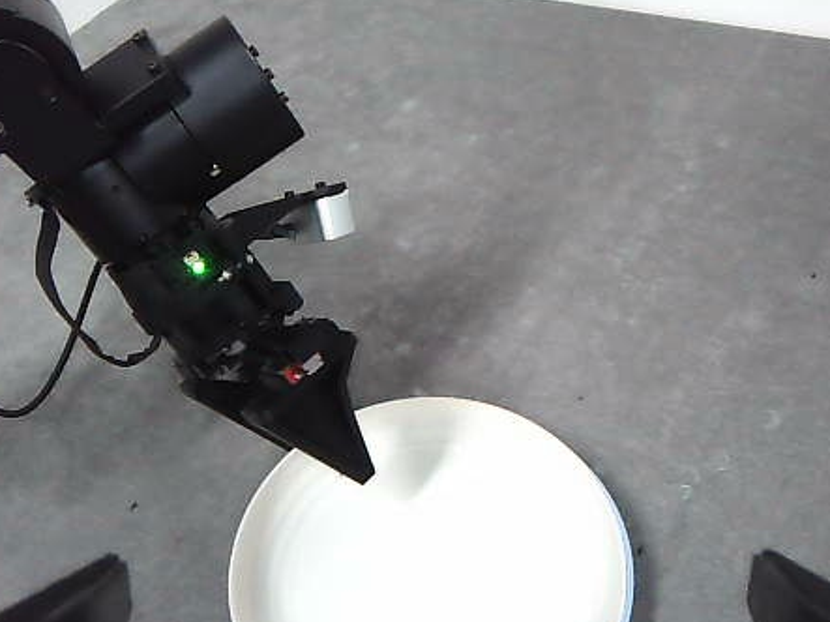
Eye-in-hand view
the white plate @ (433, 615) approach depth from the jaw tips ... 261mm
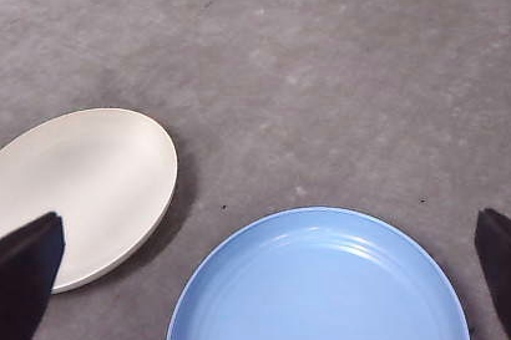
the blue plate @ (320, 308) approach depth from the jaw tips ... 215mm
